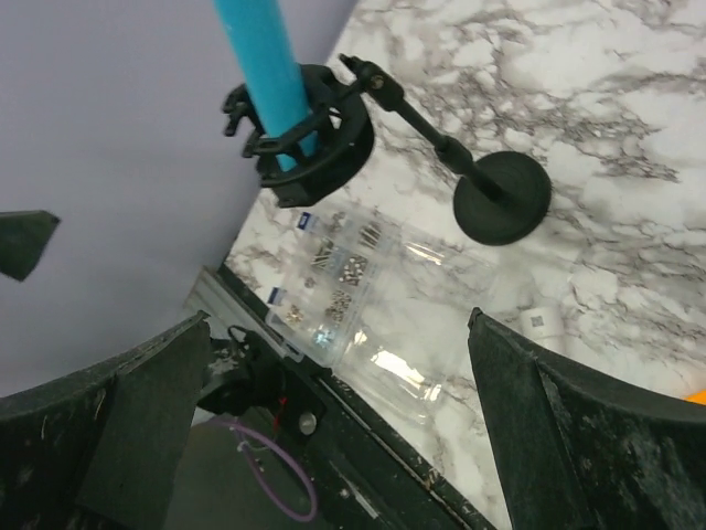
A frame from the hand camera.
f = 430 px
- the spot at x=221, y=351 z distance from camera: 54.9 centimetres
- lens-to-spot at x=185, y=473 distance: 71.9 centimetres
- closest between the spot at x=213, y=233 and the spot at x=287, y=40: the spot at x=287, y=40
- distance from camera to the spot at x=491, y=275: 48.4 centimetres
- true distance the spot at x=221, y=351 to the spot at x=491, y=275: 34.3 centimetres
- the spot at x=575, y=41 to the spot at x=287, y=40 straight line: 39.7 centimetres
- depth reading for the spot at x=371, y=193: 61.3 centimetres
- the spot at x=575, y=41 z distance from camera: 48.2 centimetres
